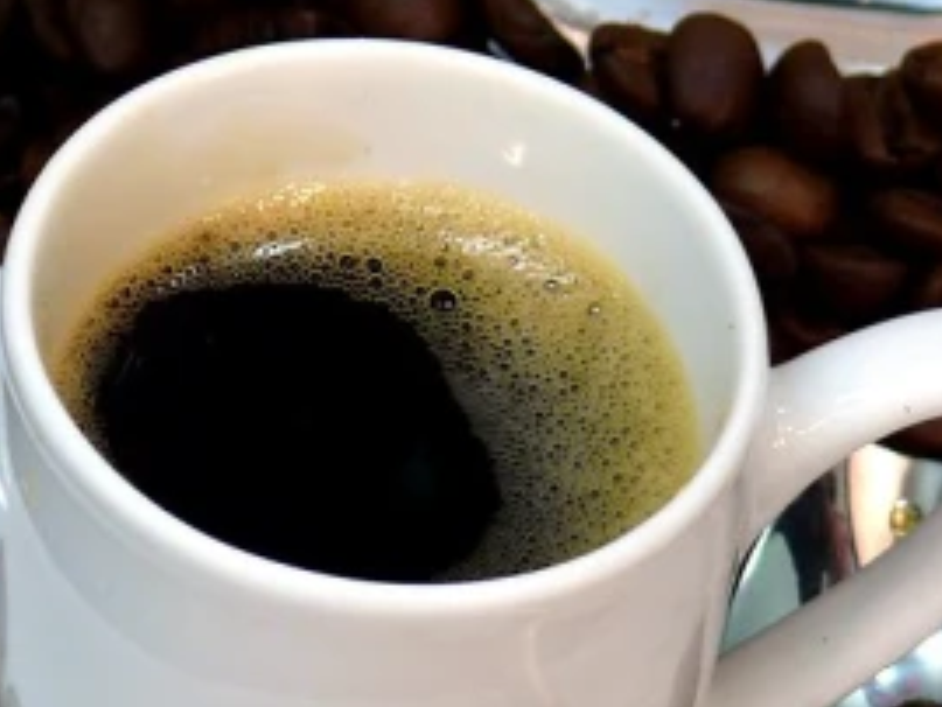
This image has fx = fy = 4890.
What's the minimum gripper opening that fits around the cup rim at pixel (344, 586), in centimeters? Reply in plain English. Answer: Best guess: 5.9 cm.
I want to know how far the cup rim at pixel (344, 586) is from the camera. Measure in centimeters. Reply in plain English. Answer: Maybe 36.9 cm.
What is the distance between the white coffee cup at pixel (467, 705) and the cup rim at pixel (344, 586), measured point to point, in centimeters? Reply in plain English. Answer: Roughly 1.7 cm in a straight line.
